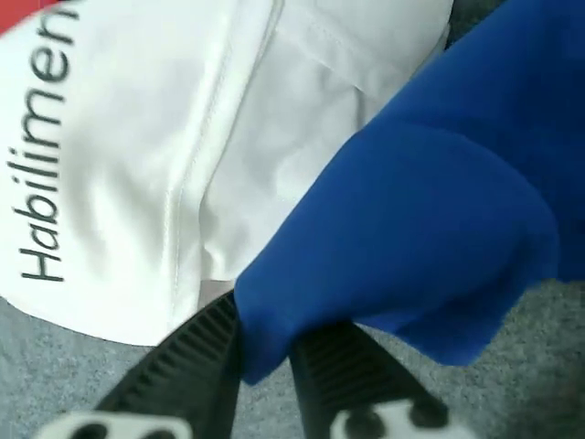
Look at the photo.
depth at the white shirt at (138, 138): 17cm.
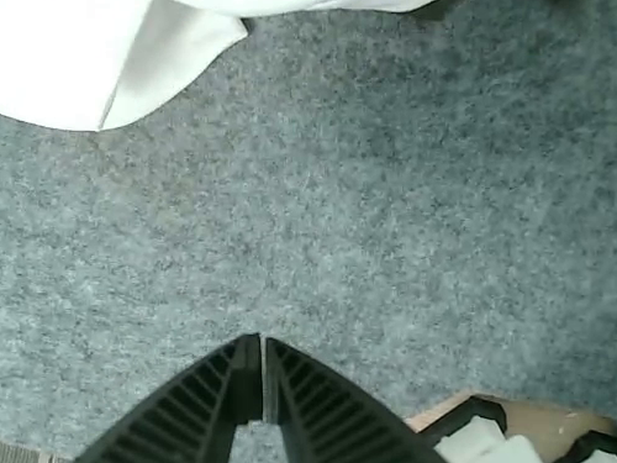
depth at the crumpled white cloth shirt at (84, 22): 13cm.
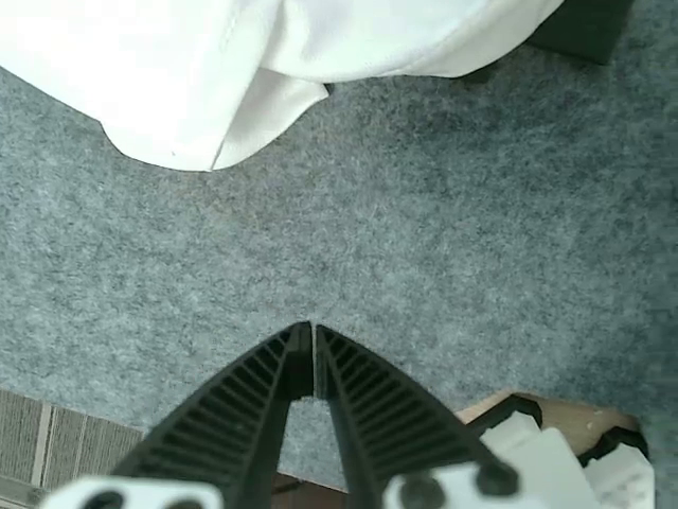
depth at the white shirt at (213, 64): 14cm.
